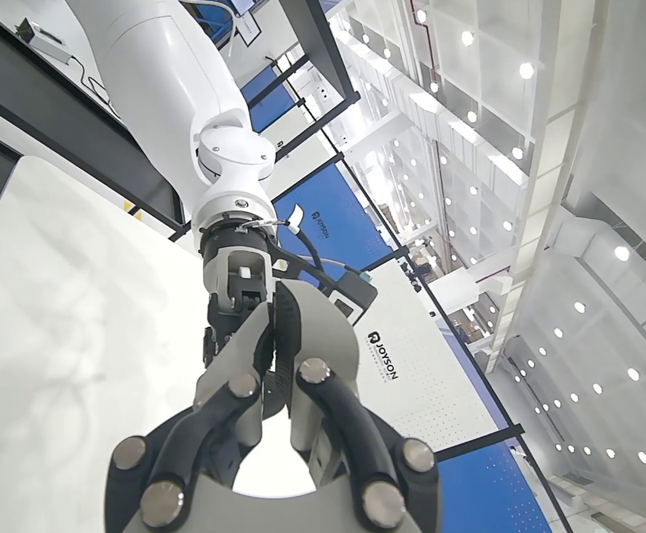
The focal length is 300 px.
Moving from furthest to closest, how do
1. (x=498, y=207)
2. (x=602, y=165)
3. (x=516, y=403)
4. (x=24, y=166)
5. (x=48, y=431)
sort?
1. (x=516, y=403)
2. (x=498, y=207)
3. (x=602, y=165)
4. (x=24, y=166)
5. (x=48, y=431)

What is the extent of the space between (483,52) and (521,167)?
119.0 centimetres

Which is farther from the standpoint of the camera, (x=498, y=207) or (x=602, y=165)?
(x=498, y=207)

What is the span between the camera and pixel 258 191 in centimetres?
27.0

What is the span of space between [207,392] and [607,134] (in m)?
3.504

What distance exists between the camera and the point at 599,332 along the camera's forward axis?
3408mm

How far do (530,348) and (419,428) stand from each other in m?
4.488

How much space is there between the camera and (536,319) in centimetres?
434.7

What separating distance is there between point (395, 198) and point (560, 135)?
240.9cm

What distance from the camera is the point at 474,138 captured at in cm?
342.8

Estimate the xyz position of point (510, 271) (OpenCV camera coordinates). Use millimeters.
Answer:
(2179, 48, 3682)

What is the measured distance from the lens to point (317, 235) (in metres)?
1.989

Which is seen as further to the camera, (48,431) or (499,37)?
(499,37)

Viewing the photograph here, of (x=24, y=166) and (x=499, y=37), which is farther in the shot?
(x=499, y=37)

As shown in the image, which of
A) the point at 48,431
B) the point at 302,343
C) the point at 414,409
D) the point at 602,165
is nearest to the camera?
the point at 302,343

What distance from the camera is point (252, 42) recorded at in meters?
2.259

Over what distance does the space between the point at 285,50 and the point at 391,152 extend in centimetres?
266.7

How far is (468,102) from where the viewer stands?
3.504 metres

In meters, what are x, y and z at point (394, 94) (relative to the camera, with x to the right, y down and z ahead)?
(0.951, -2.337, 4.151)

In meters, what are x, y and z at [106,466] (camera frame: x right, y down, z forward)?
(-0.207, 0.193, 0.251)

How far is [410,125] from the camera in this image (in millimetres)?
4267

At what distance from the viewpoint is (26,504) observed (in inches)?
7.12

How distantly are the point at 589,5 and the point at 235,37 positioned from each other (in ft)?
8.043
